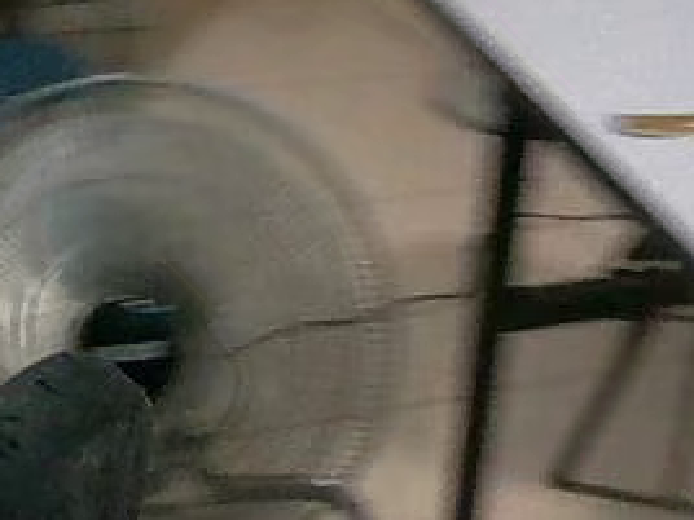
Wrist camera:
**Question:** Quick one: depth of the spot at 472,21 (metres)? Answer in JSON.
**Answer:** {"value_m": 0.571}

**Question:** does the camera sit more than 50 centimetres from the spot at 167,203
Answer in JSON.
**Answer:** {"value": true}

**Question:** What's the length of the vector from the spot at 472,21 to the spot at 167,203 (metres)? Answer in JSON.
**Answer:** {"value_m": 0.449}

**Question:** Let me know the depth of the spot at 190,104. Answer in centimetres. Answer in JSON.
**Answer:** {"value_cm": 94.2}

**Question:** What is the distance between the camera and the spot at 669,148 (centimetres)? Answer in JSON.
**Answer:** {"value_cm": 43.8}

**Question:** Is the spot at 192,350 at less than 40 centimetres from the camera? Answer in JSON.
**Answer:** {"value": false}

